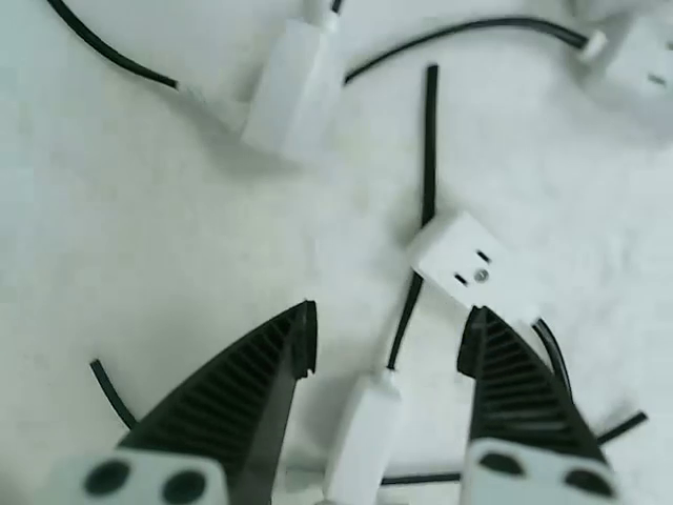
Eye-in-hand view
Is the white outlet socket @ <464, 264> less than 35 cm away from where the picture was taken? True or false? true
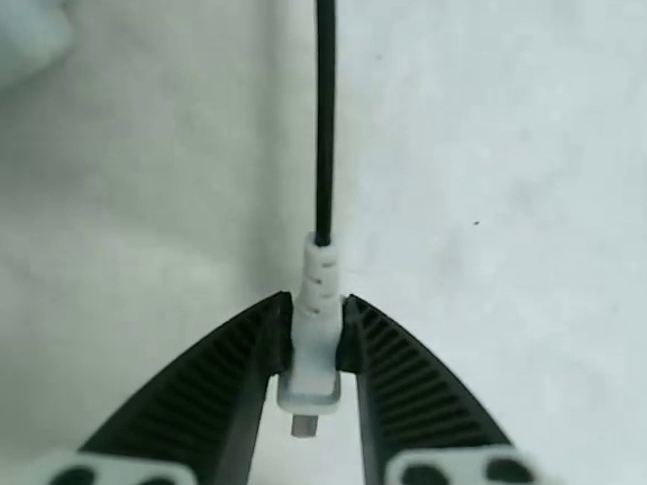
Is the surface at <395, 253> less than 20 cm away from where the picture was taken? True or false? true
